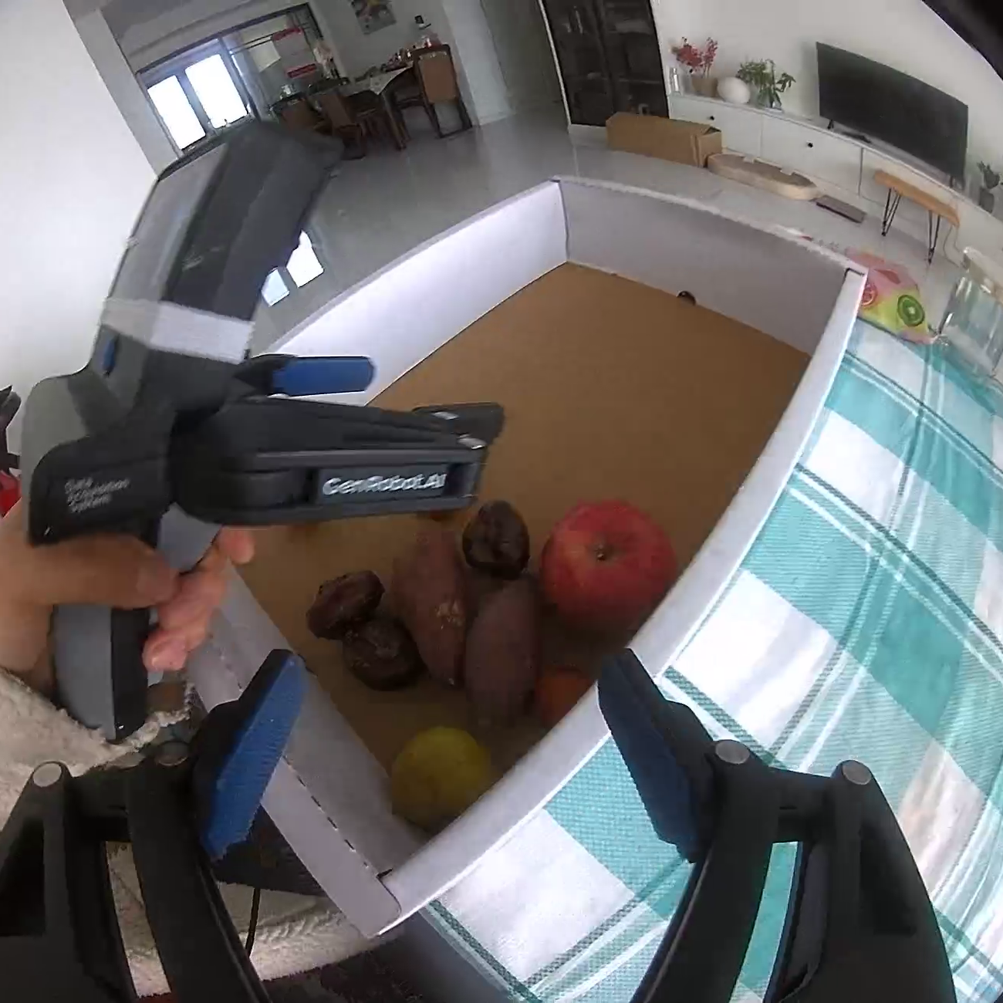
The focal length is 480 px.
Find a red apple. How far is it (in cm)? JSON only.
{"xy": [606, 562], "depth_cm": 20.4}
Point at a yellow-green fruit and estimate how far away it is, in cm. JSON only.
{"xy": [443, 771], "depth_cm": 18.1}
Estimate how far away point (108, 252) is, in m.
1.177
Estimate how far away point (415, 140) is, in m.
3.072
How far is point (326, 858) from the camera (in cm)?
12.4
